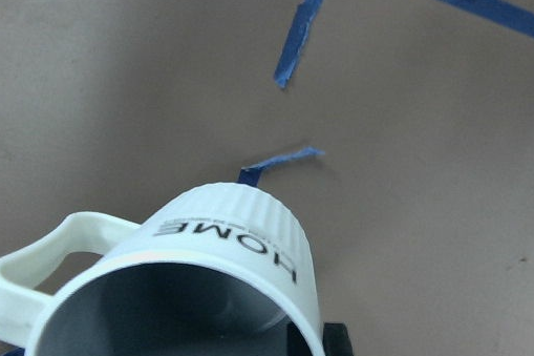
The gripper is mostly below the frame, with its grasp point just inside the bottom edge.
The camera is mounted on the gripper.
How far would my fingertips travel in a straight line to get to the cup? Measure in meters. A rough figure will do. Just the number. Answer: 0.09
